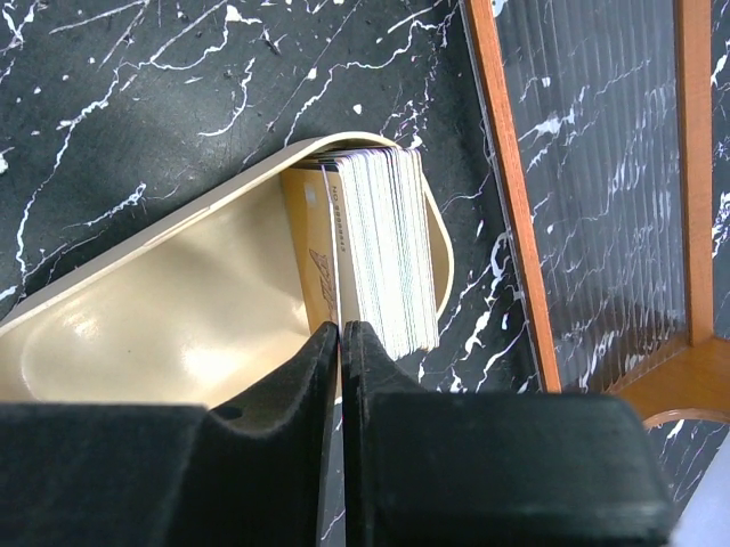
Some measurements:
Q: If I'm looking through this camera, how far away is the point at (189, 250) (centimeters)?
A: Looks like 19.4cm.
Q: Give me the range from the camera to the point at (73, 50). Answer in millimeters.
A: Close to 162mm.
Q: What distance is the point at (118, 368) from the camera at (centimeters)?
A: 19.1cm.
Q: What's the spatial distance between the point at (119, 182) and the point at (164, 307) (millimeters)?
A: My estimate is 55mm.
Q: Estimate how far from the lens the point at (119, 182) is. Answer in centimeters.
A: I'd estimate 17.8cm.
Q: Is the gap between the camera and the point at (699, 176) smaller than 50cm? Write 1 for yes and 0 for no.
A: 1
